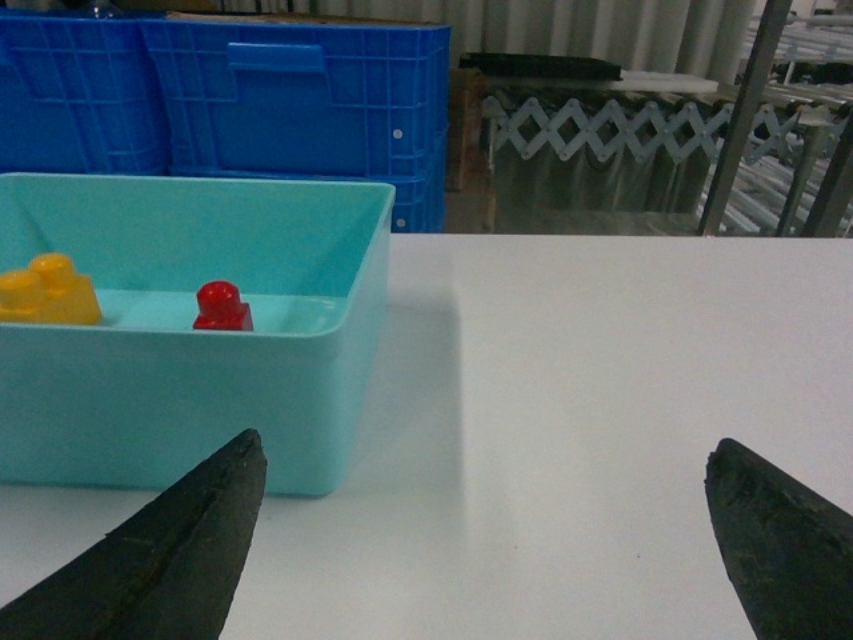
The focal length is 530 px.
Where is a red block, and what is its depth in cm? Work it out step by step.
Location: (221, 306)
Opposite edges: (197, 304), (249, 306)
Apparent size = √((249 - 197)² + (306 - 304)²) = 52 px
Real size ≈ 3.2 cm
Distance = focal length · real size / apparent size = 530 · 3.2 / 52 = 32.6 cm
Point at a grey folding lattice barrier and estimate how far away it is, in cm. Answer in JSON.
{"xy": [600, 134], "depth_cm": 149.3}
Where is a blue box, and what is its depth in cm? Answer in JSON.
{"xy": [200, 400], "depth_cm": 23.2}
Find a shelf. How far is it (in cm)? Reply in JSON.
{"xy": [767, 120], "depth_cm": 148.3}
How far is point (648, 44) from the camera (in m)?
1.938
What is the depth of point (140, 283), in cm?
45.5
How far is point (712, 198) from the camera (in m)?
1.325
